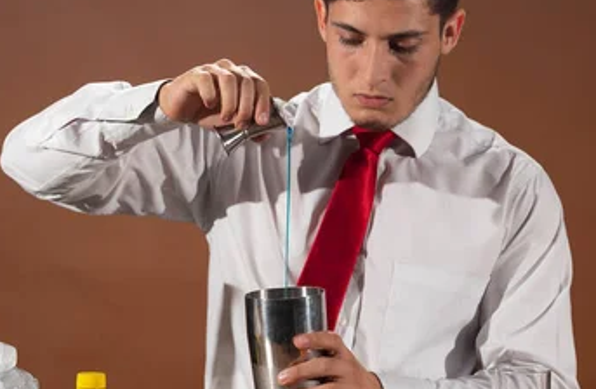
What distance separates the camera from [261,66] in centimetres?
301

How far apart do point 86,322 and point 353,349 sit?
2.59 ft

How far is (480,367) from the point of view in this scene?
2577 millimetres

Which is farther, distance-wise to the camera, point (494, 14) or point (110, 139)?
point (494, 14)

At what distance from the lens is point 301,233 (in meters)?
2.62

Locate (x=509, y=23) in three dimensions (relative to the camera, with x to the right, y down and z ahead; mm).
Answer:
(507, -409, 2992)

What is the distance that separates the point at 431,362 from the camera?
8.44ft

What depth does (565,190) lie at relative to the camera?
2.99 m

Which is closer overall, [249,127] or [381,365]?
[249,127]

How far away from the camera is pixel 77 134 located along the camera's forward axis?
237cm

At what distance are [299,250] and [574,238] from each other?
76 centimetres

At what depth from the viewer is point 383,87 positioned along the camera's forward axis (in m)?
2.70

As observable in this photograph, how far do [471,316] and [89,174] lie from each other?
2.77ft

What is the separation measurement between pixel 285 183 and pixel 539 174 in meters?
0.57

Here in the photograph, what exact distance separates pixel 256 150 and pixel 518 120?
2.29 ft

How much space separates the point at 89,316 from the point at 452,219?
3.15ft

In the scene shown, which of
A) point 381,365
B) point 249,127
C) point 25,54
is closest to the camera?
point 249,127

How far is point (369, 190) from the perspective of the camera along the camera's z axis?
8.66ft

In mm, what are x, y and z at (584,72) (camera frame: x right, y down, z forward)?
(687, -293, 3001)

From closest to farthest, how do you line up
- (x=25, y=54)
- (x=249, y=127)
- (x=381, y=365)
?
(x=249, y=127) → (x=381, y=365) → (x=25, y=54)

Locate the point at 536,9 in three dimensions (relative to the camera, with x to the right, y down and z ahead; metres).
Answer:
(0.57, -0.44, 2.99)

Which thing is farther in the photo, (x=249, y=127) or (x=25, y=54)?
(x=25, y=54)

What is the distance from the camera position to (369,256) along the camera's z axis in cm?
261
